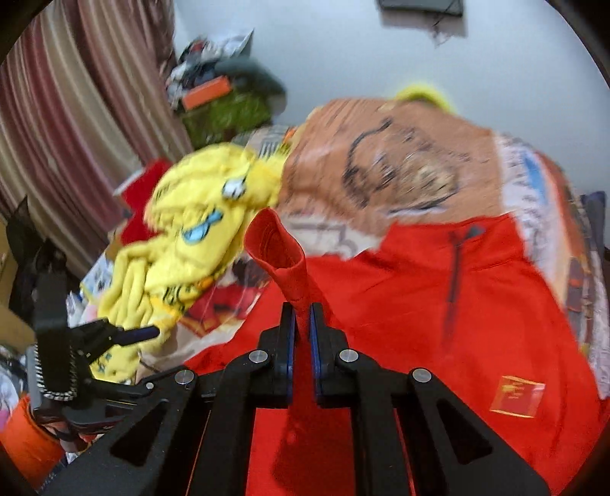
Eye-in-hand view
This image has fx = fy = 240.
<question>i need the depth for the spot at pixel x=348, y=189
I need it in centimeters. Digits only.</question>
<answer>40.0</answer>
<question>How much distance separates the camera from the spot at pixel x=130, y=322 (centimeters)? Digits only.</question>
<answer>27.7</answer>
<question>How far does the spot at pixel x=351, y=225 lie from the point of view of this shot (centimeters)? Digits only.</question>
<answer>40.8</answer>
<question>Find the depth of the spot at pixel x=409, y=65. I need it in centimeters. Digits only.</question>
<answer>77.3</answer>
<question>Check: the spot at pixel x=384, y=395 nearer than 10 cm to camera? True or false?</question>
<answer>True</answer>
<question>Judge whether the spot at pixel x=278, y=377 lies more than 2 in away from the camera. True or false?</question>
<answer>True</answer>
